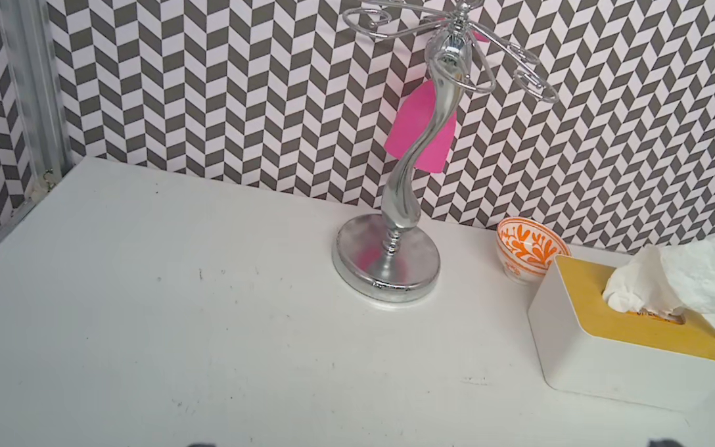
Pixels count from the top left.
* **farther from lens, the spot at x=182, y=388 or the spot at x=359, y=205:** spot at x=359, y=205
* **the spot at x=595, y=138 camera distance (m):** 0.646
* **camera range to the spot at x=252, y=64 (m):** 0.580
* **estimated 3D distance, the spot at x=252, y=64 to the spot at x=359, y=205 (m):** 0.248
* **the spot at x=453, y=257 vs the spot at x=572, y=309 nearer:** spot at x=572, y=309
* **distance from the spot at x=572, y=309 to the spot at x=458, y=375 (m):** 0.145
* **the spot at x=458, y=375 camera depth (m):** 0.491
